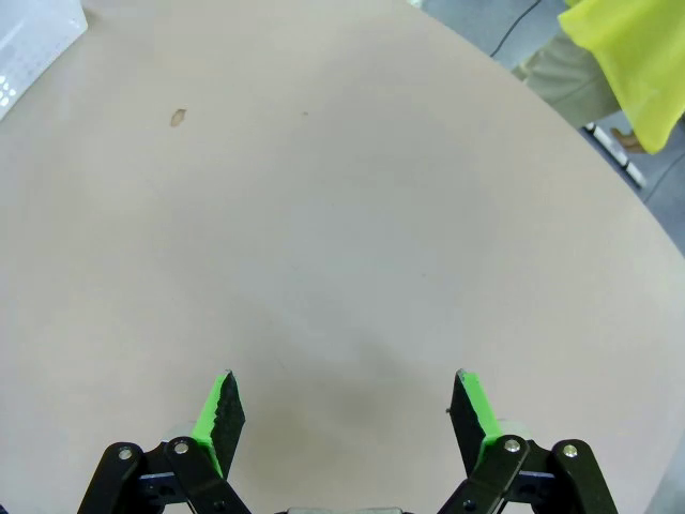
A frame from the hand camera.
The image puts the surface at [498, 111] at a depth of 0.30 m.
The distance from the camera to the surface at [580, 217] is 0.30 m.
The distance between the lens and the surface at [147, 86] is 0.26 m.
